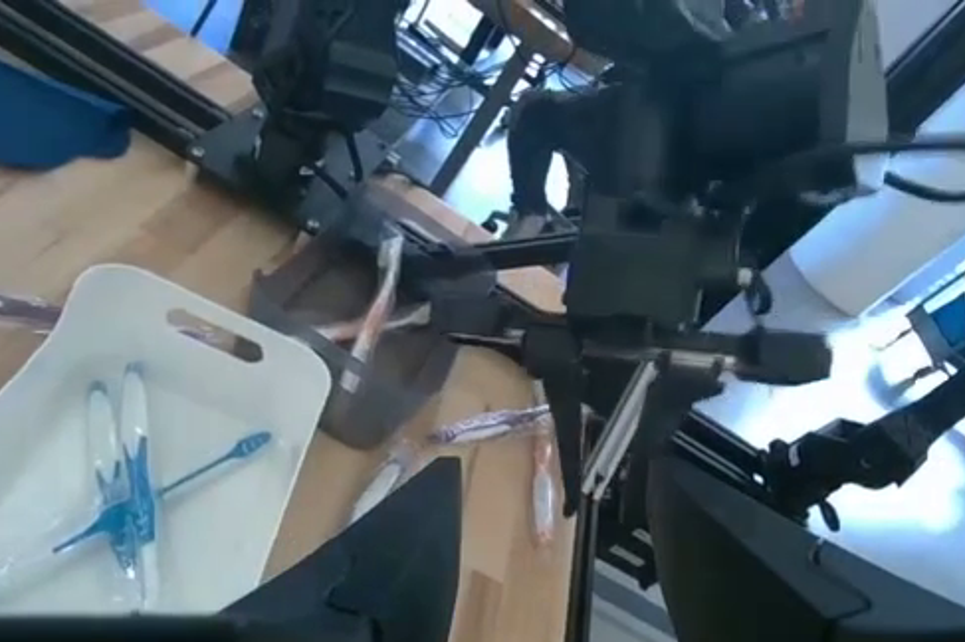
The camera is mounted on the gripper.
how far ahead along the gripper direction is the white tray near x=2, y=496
7.0 inches
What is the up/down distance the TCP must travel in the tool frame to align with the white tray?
4.5 inches down
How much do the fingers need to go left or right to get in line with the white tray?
10.3 inches left
